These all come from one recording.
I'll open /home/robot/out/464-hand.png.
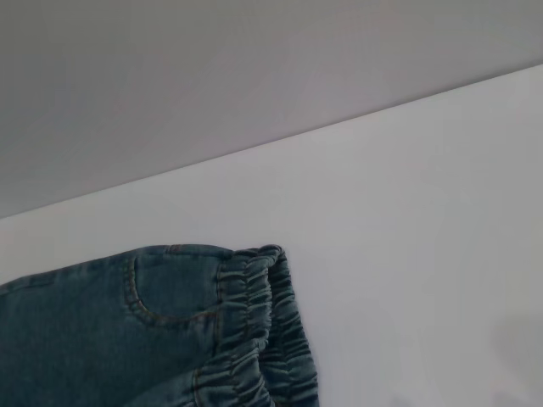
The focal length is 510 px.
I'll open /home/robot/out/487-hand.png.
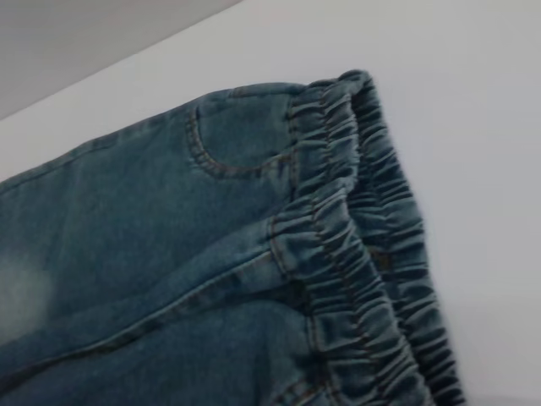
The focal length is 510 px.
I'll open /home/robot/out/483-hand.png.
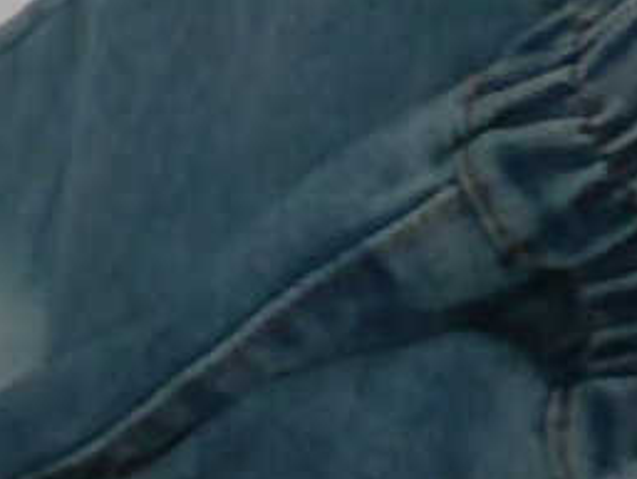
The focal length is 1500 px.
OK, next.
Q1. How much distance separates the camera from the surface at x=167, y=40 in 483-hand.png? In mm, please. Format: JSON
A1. {"estimate_mm": 393}

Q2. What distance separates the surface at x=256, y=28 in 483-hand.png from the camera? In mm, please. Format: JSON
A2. {"estimate_mm": 362}

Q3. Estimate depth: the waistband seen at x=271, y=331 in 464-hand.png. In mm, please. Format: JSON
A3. {"estimate_mm": 368}

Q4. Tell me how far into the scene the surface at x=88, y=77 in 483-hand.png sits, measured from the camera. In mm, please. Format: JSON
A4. {"estimate_mm": 419}

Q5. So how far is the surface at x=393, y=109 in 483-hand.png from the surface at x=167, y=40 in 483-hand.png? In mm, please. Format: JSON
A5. {"estimate_mm": 102}

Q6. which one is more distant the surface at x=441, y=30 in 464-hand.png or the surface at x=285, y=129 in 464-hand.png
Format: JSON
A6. {"estimate": "surface at x=285, y=129 in 464-hand.png"}

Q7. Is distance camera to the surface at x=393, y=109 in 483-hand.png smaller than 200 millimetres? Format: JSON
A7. {"estimate": false}

